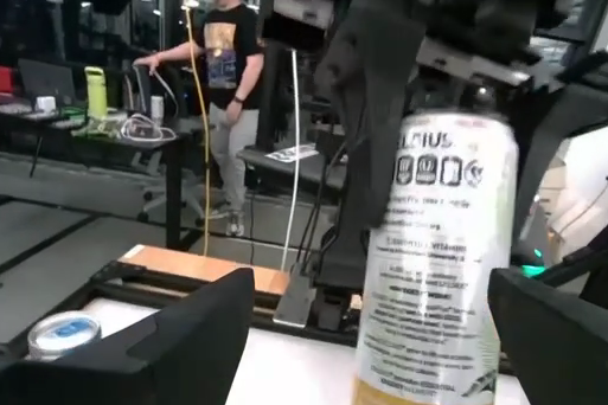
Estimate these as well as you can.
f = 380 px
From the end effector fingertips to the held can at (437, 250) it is 4 cm.
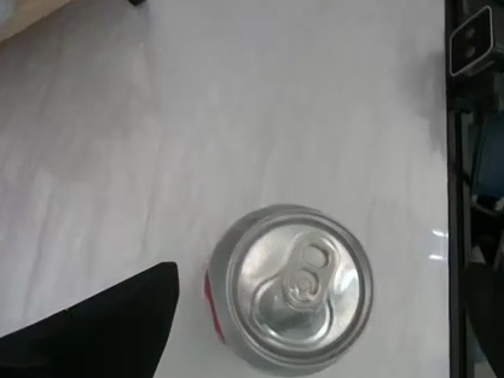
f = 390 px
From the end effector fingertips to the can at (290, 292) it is 2 cm.
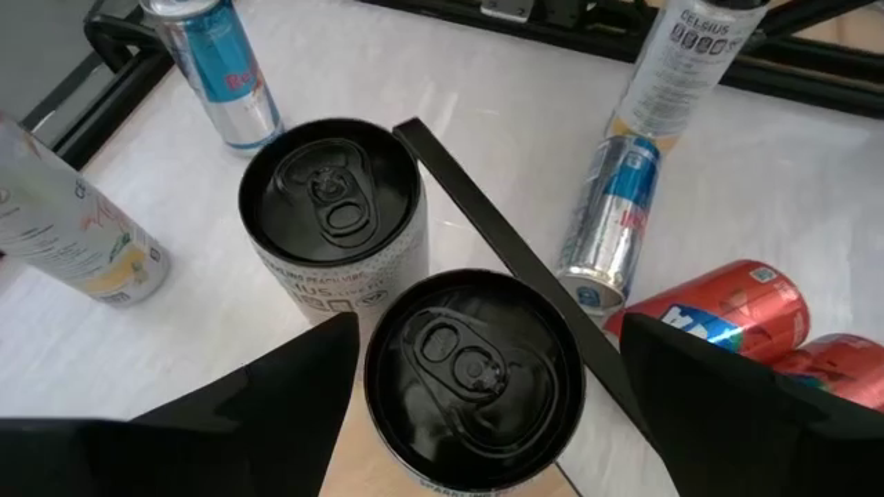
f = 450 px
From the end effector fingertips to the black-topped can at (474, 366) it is 1 cm.
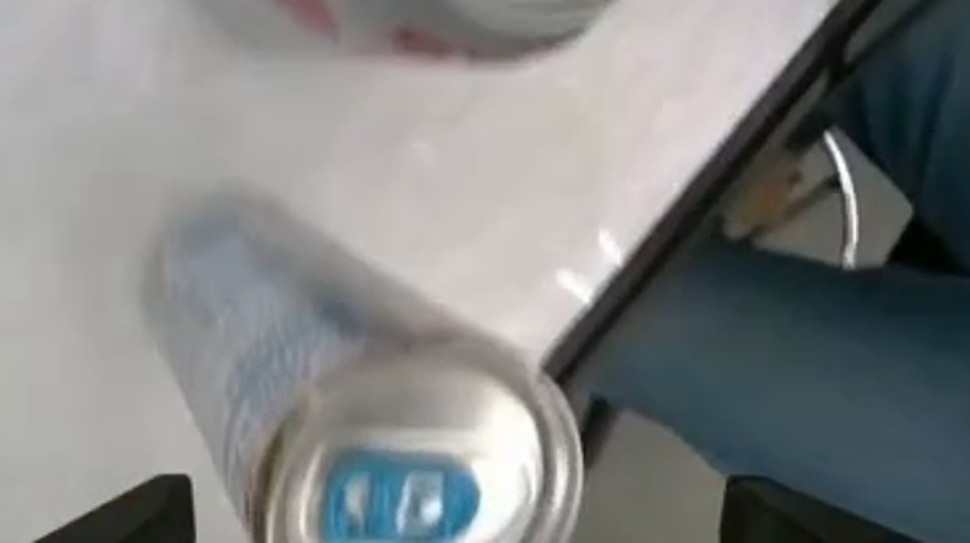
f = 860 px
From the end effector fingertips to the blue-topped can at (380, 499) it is 2 cm.
